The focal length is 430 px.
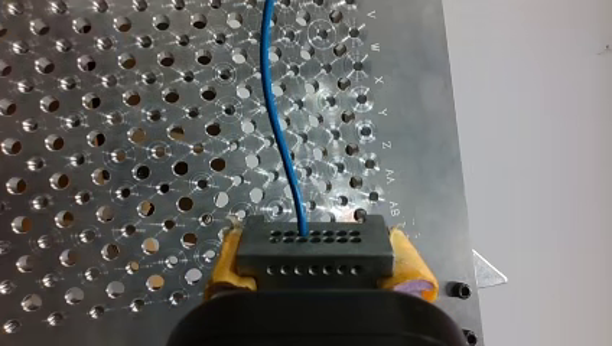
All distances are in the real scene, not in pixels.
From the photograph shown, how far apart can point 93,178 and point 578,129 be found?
0.32 metres

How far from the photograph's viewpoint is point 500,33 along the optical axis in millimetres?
300

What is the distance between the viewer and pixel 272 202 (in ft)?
0.82

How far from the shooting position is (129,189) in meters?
0.23

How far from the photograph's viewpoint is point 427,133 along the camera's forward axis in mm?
274

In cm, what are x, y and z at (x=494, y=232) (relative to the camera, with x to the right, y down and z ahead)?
(12.9, 3.3, 30.1)

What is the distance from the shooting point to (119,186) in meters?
0.23

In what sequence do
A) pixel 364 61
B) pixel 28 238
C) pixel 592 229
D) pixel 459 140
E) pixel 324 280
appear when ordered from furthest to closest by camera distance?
1. pixel 592 229
2. pixel 459 140
3. pixel 364 61
4. pixel 28 238
5. pixel 324 280

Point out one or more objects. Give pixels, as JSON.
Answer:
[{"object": "connector", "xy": [315, 253]}]

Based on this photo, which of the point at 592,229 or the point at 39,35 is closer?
the point at 39,35

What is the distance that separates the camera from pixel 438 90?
27.6cm

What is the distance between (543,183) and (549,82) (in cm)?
7.2

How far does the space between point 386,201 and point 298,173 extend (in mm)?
58

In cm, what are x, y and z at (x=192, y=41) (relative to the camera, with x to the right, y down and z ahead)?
(-6.4, -8.0, 24.2)

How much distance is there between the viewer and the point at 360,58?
0.26 m

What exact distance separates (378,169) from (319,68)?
70mm

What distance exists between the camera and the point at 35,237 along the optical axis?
0.22m

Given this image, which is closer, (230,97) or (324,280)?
(324,280)
